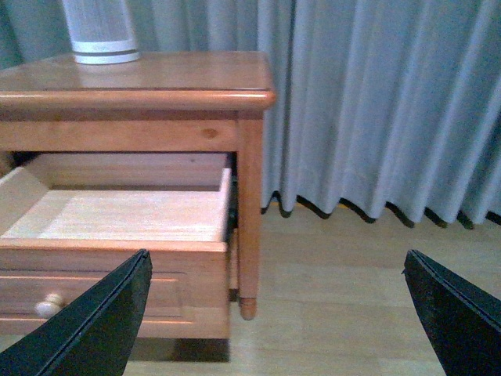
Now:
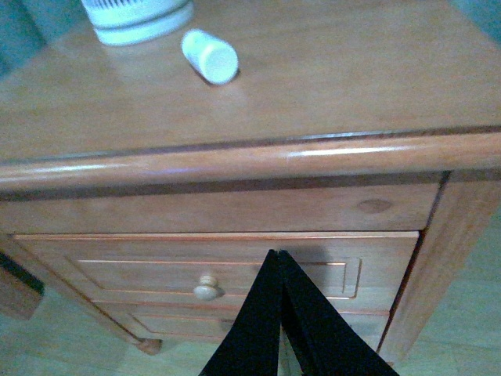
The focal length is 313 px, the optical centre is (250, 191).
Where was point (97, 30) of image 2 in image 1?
[75, 55]
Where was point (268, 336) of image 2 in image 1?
on the gripper
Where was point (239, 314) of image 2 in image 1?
on the gripper
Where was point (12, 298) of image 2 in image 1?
out of view
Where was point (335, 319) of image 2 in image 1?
on the gripper
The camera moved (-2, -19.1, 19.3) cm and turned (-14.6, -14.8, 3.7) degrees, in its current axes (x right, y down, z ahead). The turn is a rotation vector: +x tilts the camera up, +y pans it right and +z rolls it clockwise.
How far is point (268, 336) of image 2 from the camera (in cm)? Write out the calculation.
In image 1: it moves with the camera, so can't triangulate
Depth by eye: about 6.4 cm
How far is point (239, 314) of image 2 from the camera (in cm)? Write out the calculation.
In image 1: it moves with the camera, so can't triangulate
Depth by eye: about 7.0 cm
